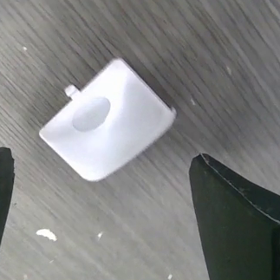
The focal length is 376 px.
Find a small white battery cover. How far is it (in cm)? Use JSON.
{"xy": [107, 132], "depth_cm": 15.6}
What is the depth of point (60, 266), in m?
0.201
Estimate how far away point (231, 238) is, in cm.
9.8
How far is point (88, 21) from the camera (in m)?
0.138
